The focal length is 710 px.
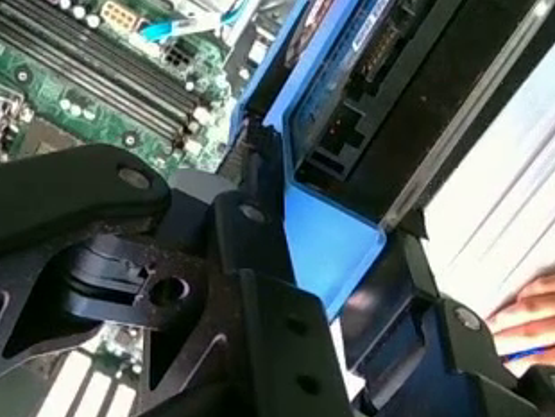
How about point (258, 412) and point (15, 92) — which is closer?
point (258, 412)

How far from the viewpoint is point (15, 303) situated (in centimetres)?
9.2

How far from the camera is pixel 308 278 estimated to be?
141 millimetres

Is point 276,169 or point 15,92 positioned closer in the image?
point 276,169

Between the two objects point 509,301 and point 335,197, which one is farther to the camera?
point 509,301

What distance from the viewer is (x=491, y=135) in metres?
0.456

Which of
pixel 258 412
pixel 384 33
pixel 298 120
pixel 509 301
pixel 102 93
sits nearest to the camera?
pixel 258 412

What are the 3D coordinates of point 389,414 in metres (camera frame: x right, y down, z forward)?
(0.019, 0.036, 0.121)

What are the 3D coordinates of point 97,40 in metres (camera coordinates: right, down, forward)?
(-0.106, -0.099, 0.423)

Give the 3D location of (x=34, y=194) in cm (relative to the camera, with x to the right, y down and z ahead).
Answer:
(-3.2, -0.2, 9.4)

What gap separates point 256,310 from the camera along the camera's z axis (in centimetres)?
8.8

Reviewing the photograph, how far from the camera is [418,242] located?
0.146 meters

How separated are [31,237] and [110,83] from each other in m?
0.363

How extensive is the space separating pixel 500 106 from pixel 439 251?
23.7cm

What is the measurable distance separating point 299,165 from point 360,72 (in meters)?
0.021

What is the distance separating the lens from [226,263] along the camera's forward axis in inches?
3.97

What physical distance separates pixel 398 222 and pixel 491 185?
13.47 inches

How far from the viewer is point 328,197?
5.59 inches

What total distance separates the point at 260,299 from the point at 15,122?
1.307 ft

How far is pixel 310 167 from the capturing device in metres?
0.142

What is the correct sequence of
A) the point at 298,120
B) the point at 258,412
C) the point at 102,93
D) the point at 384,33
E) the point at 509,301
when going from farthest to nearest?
the point at 509,301
the point at 102,93
the point at 298,120
the point at 384,33
the point at 258,412

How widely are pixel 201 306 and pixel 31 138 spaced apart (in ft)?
1.236

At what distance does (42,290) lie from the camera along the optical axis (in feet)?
0.336
